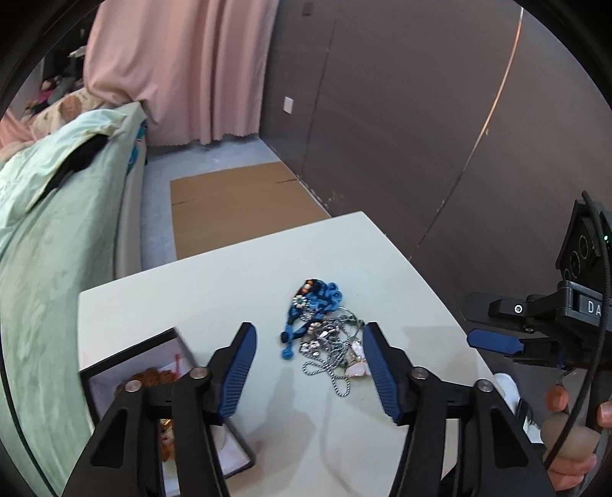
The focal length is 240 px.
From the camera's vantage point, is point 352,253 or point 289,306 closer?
point 289,306

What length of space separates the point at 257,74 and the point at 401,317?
5.186 feet

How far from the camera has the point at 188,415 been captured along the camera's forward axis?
54 millimetres

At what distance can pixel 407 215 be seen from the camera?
691mm

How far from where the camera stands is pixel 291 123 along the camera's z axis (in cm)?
110.9

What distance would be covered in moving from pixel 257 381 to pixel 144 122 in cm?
145.8

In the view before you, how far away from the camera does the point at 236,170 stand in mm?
1209

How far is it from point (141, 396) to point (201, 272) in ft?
0.691

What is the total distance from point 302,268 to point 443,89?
2.018ft

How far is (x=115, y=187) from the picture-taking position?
43.7 cm

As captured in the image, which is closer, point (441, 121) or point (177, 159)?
point (441, 121)

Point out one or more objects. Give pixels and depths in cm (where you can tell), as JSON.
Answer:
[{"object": "black box", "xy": [126, 367], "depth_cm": 13.7}, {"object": "green-covered bed", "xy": [46, 245]}]

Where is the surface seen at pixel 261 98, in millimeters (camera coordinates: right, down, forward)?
(-309, -1109, 1255)

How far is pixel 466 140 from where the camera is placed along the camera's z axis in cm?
43.0

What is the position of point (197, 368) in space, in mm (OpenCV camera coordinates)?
(-42, 39, 76)

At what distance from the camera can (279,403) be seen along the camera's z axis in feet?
0.598

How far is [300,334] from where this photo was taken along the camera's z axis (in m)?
0.217

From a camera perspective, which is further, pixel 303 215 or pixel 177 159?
pixel 177 159
